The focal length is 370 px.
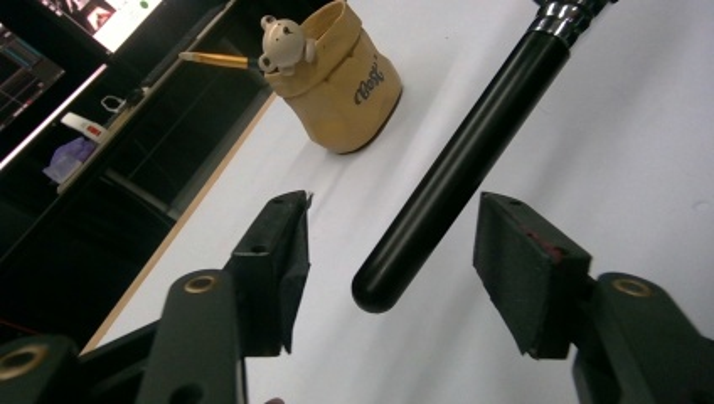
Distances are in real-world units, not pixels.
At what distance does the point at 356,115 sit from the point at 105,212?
155.3cm

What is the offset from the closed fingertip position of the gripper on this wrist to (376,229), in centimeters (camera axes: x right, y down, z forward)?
(0.1, 0.8, 10.0)

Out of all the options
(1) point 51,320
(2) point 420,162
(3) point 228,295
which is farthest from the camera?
(1) point 51,320

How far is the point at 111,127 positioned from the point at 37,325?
3.141ft

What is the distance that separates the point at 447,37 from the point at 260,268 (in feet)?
0.92

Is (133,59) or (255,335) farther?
(133,59)

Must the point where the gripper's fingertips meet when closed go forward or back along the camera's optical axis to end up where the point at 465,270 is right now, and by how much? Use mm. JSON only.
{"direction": "forward", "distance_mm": 48}

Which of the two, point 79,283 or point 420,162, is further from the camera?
point 79,283

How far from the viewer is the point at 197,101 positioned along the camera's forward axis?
1618 millimetres

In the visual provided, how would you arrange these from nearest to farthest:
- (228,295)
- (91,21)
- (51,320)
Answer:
1. (228,295)
2. (91,21)
3. (51,320)

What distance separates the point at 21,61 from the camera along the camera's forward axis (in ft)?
4.07

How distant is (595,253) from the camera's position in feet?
0.44

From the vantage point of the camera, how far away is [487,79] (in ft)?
0.76

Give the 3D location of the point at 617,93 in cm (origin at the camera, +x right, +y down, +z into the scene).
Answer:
(11.9, -5.0, 16.7)

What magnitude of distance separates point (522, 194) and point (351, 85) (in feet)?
0.44

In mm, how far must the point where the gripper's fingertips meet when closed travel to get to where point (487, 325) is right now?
64

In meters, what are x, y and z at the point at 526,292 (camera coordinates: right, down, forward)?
(0.035, 0.019, 0.076)

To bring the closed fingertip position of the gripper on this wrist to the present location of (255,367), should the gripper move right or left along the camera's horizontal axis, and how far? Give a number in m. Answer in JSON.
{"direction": "left", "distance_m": 0.068}

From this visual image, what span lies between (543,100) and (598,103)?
28 mm

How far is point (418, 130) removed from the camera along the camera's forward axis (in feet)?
0.80

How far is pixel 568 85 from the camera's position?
187 mm

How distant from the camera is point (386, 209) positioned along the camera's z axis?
218 mm

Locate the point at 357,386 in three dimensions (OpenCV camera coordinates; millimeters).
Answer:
(0, 81, 161)

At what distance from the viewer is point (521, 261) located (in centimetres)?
7.8

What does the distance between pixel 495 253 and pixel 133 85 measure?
1.73 metres

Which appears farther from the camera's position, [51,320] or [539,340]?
[51,320]

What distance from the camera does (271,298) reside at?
2.89 inches
